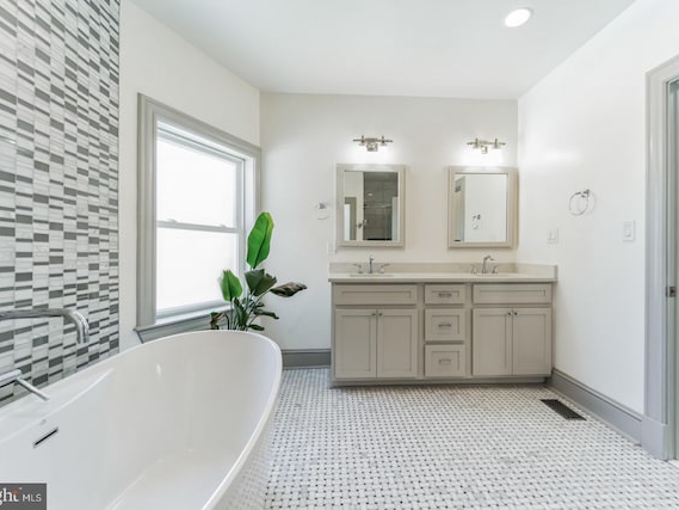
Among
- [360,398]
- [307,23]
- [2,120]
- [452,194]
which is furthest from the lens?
[452,194]

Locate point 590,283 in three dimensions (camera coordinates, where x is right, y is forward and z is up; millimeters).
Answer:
(1717, 2222, -196)

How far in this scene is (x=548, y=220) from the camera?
2679 mm

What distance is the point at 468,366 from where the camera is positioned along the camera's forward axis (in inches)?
104

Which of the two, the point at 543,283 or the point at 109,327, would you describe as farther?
the point at 543,283

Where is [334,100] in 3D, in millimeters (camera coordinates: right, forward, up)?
(-40, 3096, 1442)

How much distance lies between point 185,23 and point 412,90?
72.8 inches

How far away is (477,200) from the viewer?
3140mm

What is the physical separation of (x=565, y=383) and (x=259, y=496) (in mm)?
2432

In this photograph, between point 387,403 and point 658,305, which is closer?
point 658,305

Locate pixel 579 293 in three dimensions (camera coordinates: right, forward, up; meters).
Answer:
(1.73, 2.34, -0.28)

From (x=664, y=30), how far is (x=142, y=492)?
333 cm

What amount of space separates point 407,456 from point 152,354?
4.68ft

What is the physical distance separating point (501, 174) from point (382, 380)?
221cm

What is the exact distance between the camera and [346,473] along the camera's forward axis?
1625 millimetres

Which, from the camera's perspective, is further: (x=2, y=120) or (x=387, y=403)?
(x=387, y=403)

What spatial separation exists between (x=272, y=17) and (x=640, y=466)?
324cm

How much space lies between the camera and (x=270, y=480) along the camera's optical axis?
5.22 ft

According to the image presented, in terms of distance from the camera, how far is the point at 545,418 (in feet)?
7.05

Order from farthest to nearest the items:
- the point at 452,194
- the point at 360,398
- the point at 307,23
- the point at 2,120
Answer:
the point at 452,194
the point at 360,398
the point at 307,23
the point at 2,120

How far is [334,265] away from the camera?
10.2 feet

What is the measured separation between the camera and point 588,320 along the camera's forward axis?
224 centimetres

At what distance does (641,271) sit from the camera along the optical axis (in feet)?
5.98
